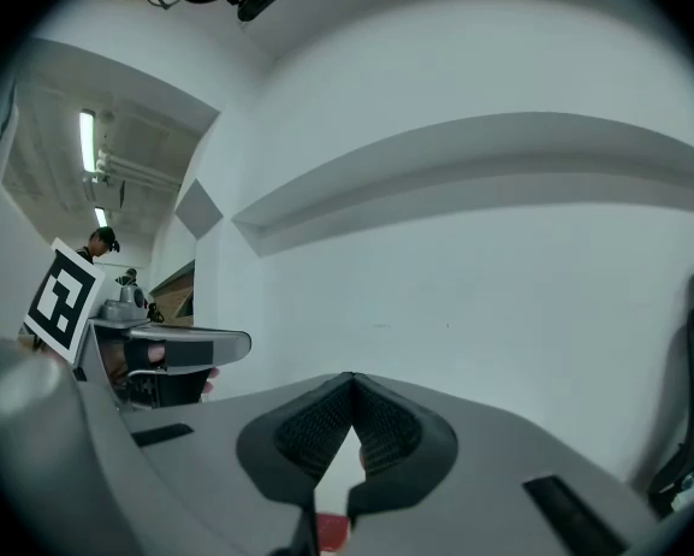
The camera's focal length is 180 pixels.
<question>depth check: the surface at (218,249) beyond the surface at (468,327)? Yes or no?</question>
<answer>Yes.</answer>
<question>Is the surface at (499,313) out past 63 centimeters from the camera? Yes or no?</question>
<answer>No.</answer>
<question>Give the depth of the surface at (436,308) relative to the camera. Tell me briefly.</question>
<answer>Maybe 40.6 centimeters.</answer>
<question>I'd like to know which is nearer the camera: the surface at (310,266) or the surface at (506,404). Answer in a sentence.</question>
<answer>The surface at (506,404) is closer to the camera.</answer>
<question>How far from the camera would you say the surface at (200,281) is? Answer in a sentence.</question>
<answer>The camera is 74.9 centimeters from the surface at (200,281).</answer>
